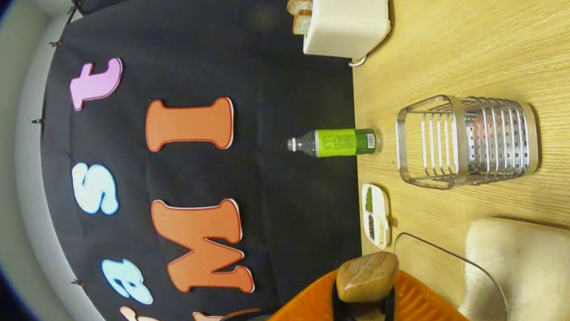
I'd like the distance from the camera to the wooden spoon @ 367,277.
10.4 centimetres

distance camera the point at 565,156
11.5 centimetres

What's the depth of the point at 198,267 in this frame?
80.1 centimetres

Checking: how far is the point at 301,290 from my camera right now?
82.4 centimetres

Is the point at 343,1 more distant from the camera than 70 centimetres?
No

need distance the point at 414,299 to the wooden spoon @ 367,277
2.5 centimetres

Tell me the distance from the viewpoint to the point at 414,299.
9.3 centimetres

